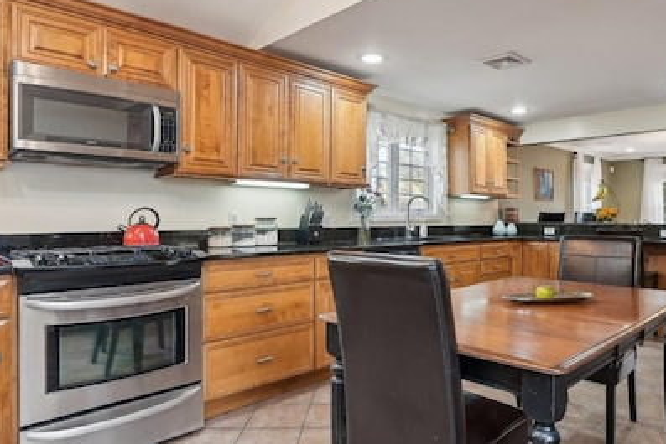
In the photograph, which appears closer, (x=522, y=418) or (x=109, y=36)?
(x=522, y=418)

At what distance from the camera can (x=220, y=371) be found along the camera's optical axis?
269 cm

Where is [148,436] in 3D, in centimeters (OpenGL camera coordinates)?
(-86, -102, -237)

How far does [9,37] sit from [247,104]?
3.94 feet

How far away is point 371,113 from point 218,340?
252 centimetres

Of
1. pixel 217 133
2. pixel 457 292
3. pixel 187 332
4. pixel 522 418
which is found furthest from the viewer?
pixel 217 133

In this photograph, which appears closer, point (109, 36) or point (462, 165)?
point (109, 36)

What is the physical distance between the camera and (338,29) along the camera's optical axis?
9.59ft

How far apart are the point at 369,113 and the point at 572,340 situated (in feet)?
10.9

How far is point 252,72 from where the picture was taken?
3.17 m

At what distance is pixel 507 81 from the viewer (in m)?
3.91

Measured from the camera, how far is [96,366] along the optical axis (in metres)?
2.27

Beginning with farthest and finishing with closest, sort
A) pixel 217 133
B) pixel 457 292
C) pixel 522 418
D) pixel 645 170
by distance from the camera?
pixel 645 170 > pixel 217 133 > pixel 457 292 > pixel 522 418

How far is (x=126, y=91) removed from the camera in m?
2.66

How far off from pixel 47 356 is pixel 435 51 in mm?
2791

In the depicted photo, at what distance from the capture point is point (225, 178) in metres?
3.12

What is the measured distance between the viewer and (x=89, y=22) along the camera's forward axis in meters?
2.59

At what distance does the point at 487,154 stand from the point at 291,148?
2589 mm

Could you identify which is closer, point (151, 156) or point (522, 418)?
point (522, 418)

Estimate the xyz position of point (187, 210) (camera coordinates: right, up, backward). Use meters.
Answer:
(-0.93, 0.07, -3.26)

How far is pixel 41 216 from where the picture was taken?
2.75m

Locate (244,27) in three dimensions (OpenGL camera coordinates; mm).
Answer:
(-557, 1264, -3207)

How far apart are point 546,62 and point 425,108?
1519 millimetres
